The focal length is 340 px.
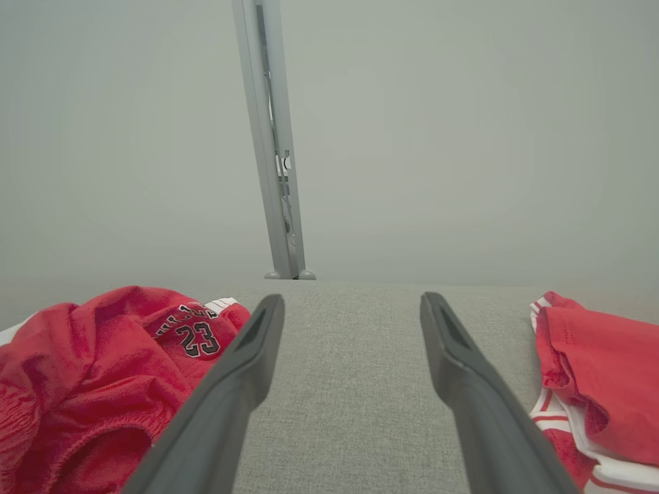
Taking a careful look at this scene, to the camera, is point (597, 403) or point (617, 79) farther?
point (617, 79)

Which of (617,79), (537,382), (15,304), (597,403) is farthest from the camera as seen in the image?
(617,79)

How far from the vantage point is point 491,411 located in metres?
0.063

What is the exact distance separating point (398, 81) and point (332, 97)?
0.392ft

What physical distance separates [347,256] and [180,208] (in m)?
0.379

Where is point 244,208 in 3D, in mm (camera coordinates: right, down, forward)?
(-181, -80, 734)

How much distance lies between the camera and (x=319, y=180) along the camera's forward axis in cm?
69.5

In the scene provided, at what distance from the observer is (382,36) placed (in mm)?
586

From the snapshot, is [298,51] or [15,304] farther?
[298,51]

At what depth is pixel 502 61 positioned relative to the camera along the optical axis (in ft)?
1.831

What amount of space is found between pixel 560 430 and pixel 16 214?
3.705 feet

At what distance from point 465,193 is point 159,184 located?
2.069ft

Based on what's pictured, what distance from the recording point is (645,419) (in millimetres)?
171

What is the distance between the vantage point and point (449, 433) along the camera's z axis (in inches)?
8.21

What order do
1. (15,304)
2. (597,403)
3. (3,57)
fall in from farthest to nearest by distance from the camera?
(3,57), (15,304), (597,403)

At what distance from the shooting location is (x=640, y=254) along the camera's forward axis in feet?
1.982

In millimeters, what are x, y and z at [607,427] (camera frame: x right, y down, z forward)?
(156, 102, 171)

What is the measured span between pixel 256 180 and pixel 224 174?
0.068m

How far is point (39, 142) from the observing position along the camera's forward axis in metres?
0.762

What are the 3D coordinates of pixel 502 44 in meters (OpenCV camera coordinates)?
(0.279, -0.329, 0.550)

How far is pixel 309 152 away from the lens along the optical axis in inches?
26.73

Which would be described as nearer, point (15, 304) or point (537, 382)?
point (537, 382)

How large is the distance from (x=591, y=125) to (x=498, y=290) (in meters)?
0.381
